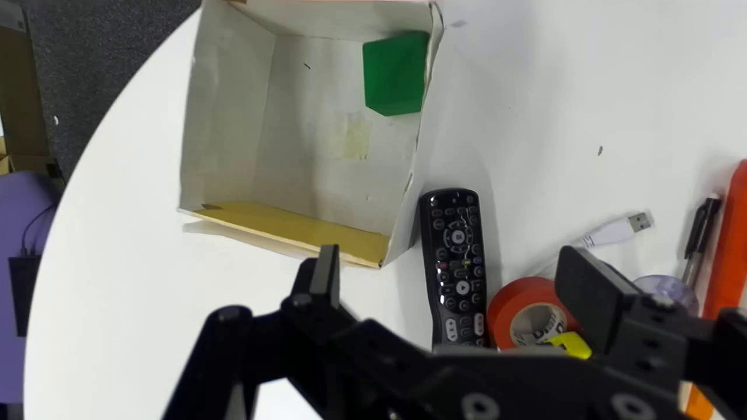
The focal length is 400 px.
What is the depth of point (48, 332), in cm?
53.2
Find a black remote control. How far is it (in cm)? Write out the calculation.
Location: (458, 251)
Opposite edges: (425, 272), (485, 267)
Size in the image = √((485 - 425)² + (272 - 267)²) = 60 px
Physical size ≈ 4.9 cm
Depth = focal length · physical size / size in the image = 400 · 4.9 / 60 = 32.7 cm
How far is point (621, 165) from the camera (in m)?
0.303
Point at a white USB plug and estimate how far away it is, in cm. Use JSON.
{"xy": [610, 231], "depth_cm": 30.8}
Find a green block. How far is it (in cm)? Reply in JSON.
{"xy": [397, 72], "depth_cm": 30.2}
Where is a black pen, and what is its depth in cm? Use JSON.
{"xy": [700, 224], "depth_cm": 28.5}
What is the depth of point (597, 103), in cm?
30.6
